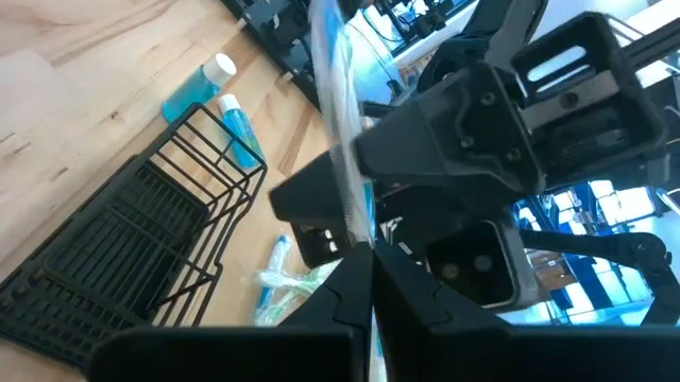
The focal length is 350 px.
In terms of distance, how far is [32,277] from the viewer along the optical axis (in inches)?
7.64

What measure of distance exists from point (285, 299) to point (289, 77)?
374 millimetres

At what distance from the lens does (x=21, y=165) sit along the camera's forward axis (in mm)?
231

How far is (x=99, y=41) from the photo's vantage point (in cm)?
32.3

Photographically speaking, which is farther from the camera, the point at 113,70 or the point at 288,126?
the point at 288,126

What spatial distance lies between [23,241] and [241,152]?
21.9 cm

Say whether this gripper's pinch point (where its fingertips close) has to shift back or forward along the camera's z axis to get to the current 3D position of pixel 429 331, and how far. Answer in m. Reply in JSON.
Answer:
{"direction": "back", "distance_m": 0.053}

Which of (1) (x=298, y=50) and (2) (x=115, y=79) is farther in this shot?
(1) (x=298, y=50)

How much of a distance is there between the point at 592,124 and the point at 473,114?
0.047 metres

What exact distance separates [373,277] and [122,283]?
0.742ft

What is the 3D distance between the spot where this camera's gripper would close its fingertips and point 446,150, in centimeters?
4.8

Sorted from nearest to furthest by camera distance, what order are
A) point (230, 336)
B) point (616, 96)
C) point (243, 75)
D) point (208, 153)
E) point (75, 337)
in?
point (230, 336)
point (616, 96)
point (75, 337)
point (208, 153)
point (243, 75)

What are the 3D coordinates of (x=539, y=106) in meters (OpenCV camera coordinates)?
(0.080, -0.035, 0.138)

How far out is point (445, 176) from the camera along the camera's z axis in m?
0.122

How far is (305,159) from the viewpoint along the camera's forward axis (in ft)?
1.722

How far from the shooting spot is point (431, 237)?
0.589ft

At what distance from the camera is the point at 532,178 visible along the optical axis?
0.132 m

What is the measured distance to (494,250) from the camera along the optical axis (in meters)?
0.163

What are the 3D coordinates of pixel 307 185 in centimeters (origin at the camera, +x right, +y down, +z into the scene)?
(-1.3, -0.3, 13.3)

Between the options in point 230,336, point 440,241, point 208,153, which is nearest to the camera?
point 230,336

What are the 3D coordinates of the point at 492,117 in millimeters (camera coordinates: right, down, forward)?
(60, -31, 136)

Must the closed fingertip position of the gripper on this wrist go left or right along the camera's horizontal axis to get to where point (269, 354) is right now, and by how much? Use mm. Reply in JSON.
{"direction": "left", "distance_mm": 18}

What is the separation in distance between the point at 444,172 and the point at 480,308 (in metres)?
0.064

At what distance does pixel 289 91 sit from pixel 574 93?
1.627 feet

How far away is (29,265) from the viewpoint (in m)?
0.193

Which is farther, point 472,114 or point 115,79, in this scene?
point 115,79

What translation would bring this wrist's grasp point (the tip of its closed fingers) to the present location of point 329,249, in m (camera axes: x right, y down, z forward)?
(-0.018, 0.016, 0.109)
